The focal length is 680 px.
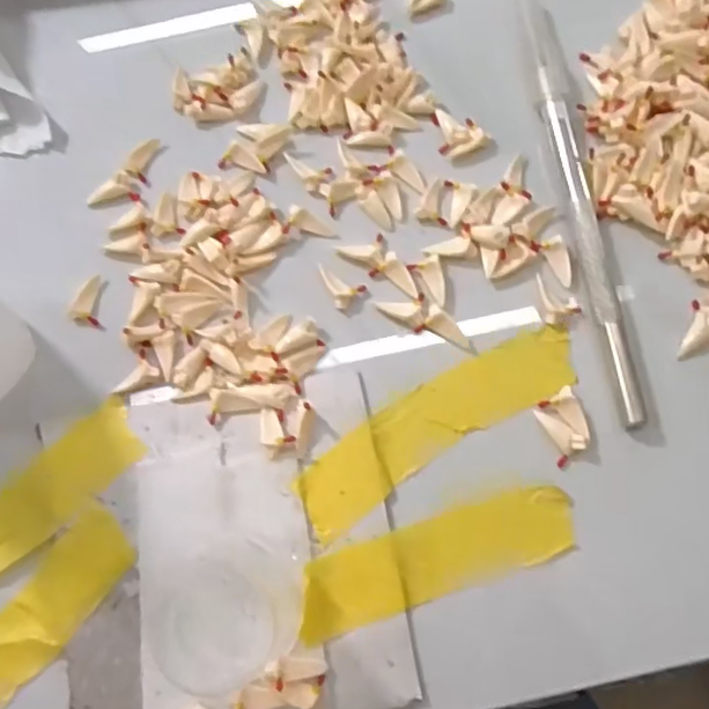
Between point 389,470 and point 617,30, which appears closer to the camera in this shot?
point 389,470

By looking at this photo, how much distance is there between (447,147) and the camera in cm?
22.2

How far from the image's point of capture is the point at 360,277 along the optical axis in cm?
21.1

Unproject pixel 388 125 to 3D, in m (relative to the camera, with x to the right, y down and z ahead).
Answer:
(0.011, -0.076, 0.220)

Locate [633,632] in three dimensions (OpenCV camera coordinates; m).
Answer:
(0.073, 0.072, 0.192)

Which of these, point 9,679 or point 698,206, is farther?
point 698,206

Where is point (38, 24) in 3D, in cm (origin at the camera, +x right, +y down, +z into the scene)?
(-11.5, -12.1, 22.9)

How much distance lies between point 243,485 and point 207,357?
0.04m

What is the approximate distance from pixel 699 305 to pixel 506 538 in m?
0.09

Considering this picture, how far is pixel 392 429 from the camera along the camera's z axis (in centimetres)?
20.2

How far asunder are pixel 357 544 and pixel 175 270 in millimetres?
98

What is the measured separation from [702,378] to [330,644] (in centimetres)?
13.3

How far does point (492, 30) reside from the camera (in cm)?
23.4

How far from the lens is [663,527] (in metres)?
0.20

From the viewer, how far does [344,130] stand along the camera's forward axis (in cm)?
22.1

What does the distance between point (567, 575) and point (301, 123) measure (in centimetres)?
15.8

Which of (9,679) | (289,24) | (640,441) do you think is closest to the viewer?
(9,679)

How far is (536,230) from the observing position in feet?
0.71

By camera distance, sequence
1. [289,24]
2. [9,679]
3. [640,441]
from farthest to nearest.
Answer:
1. [289,24]
2. [640,441]
3. [9,679]

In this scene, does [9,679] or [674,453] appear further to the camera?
[674,453]

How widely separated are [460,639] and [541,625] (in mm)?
22

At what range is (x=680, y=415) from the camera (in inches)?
8.24

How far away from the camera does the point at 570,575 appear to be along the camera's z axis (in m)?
0.20
